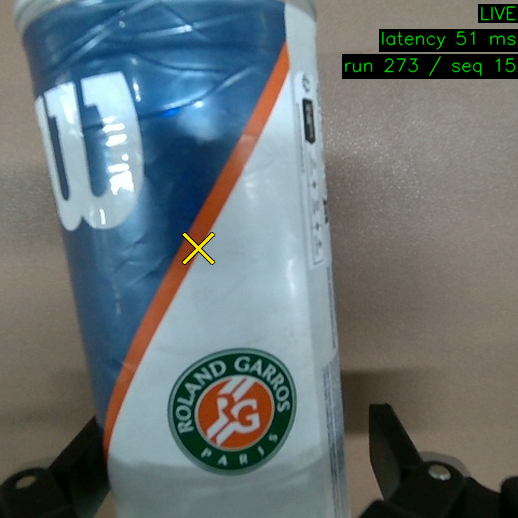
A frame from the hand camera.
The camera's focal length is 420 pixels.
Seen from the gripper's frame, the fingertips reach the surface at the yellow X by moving 0.6 centimeters to the left, 7.0 centimeters up and 6.5 centimeters back.
